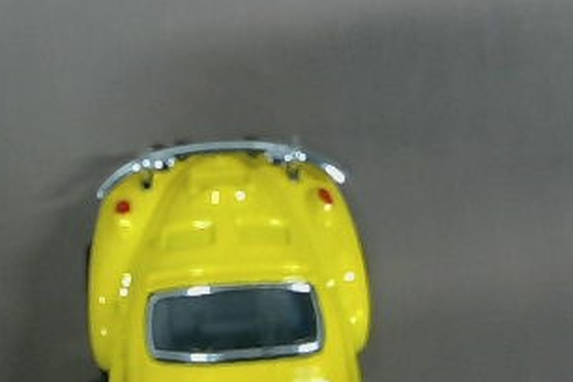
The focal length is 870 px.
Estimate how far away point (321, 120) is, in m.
0.156
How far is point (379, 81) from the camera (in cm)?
15.6
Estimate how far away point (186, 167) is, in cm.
14.5
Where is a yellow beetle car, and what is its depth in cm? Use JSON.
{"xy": [227, 276], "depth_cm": 13.4}
